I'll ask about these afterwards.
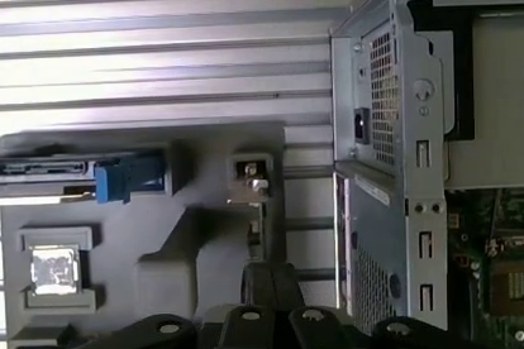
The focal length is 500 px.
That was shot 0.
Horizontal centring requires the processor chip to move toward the right.
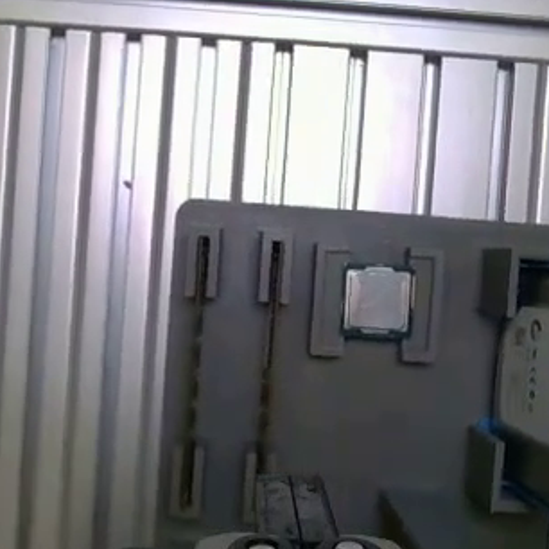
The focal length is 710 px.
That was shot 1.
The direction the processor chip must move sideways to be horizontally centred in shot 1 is left.
